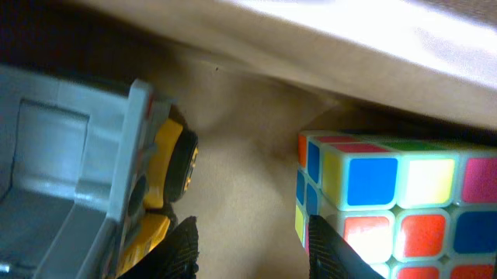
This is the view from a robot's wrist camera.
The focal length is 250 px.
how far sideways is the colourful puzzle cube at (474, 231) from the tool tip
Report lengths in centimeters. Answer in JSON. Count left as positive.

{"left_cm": -8.5}

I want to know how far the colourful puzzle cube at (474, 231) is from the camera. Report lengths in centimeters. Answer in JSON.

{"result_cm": 9.3}

